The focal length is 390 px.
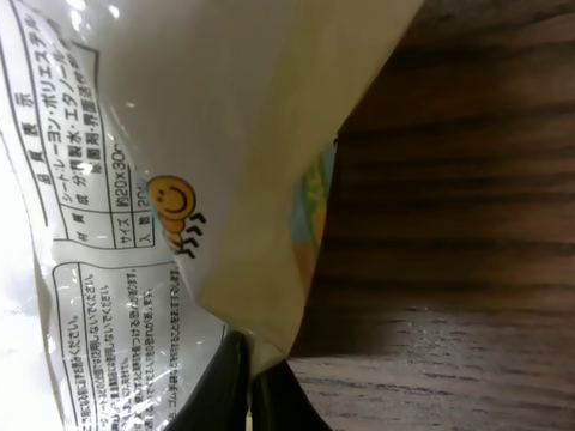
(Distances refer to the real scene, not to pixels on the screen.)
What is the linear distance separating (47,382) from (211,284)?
71mm

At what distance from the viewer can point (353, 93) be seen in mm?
74

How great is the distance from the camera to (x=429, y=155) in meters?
0.07

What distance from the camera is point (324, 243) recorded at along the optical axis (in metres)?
0.09

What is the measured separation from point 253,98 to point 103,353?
0.08 m

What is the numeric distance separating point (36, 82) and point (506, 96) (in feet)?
0.30

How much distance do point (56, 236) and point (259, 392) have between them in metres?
0.06

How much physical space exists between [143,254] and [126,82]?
0.138 feet

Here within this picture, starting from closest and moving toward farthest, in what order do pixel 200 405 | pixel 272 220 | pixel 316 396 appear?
1. pixel 200 405
2. pixel 272 220
3. pixel 316 396

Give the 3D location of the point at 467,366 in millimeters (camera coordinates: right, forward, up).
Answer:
(39, 89, -33)

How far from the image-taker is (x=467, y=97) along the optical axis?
7.1cm

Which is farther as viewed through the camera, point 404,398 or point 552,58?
point 404,398

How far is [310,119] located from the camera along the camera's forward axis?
2.94 inches

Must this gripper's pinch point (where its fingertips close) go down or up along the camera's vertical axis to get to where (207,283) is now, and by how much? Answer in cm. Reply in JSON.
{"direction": "up", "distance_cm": 1.9}

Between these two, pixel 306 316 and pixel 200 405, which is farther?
pixel 306 316

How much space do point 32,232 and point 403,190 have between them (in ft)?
0.29

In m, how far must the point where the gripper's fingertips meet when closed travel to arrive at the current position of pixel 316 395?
0.02

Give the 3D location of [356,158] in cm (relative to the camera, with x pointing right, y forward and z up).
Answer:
(1.3, 7.8, 1.1)

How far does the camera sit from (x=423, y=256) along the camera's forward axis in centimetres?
8.2

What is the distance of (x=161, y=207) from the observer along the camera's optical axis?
0.266ft

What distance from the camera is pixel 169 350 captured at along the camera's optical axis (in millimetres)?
105

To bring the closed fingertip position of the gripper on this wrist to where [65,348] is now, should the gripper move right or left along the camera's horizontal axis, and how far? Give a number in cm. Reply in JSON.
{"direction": "left", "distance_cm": 5.4}

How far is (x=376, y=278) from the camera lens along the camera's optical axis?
86mm

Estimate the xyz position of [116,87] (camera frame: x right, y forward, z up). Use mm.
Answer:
(-33, 72, 25)

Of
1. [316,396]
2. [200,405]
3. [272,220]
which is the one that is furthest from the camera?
[316,396]

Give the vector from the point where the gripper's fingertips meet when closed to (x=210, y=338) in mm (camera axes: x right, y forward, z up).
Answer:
(-11, 7, 2)
